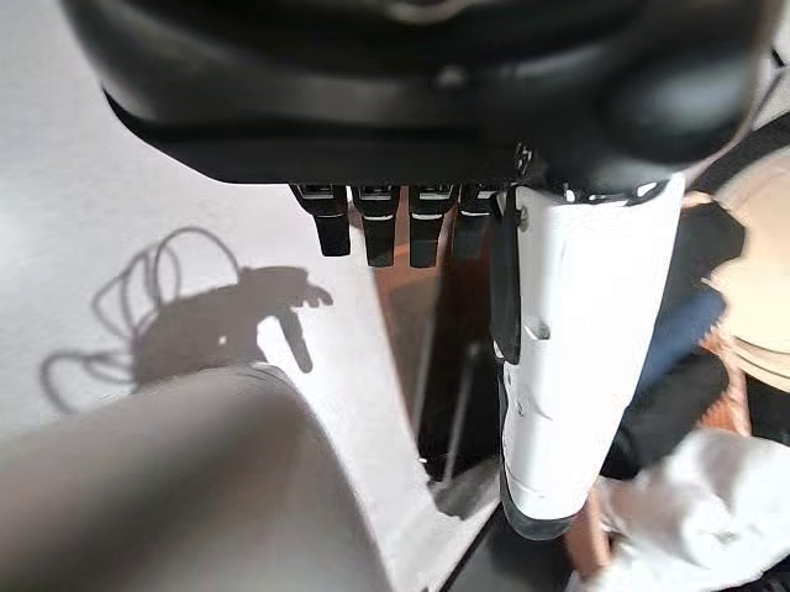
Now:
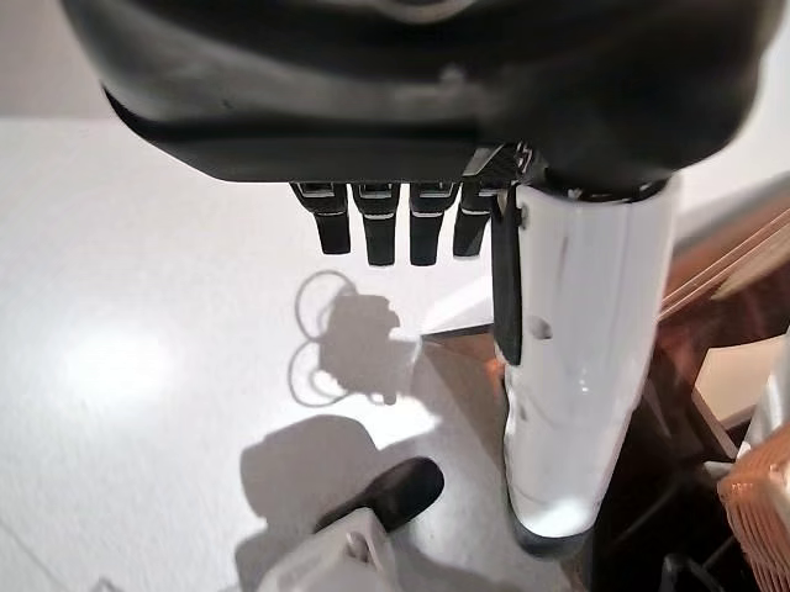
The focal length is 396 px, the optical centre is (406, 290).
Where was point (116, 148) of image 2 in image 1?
out of view
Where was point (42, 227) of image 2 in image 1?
out of view
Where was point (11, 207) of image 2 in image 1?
out of view
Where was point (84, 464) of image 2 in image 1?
out of view
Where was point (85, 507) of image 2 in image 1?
out of view
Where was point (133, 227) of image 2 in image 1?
out of view
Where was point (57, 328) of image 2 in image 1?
out of view
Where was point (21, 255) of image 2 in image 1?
out of view
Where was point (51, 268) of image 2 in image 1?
out of view
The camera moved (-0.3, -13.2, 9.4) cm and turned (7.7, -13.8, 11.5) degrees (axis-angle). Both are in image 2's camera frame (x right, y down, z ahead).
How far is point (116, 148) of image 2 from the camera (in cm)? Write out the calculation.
Match in image 1: out of view, so can't triangulate
Depth ≈ 70.1 cm
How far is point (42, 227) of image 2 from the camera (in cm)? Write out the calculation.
Match in image 1: out of view, so can't triangulate
Depth ≈ 64.7 cm
